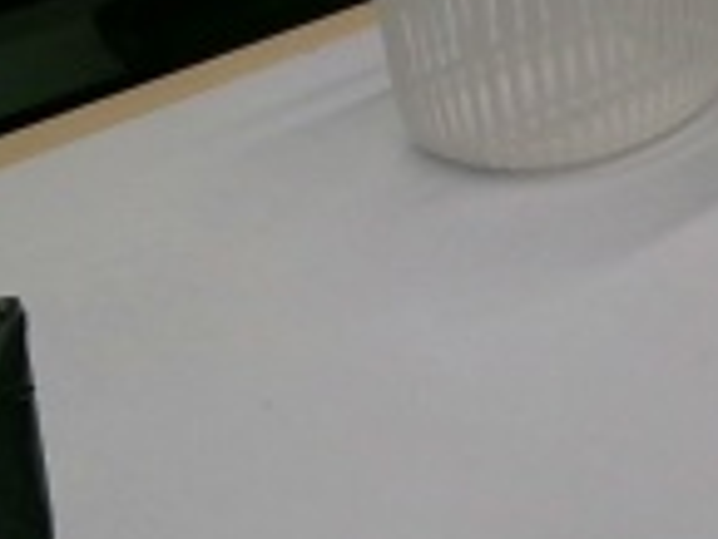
[request] Which is farther away in this picture, the surface at 17,224 or the surface at 354,32?
[reply] the surface at 354,32
[request] Which is farther away in this picture, the surface at 220,422 or the surface at 42,234?
[reply] the surface at 42,234
[request] Which is farther away in this picture, the surface at 284,7 or the surface at 537,442?
[reply] the surface at 284,7
[request] Camera distance of the surface at 403,393 (mm)?
[reply] ~277 millimetres
[request] Measure how far the surface at 284,7 and the surface at 403,393 are from each other. In mm, please.
[reply] ~1102 millimetres
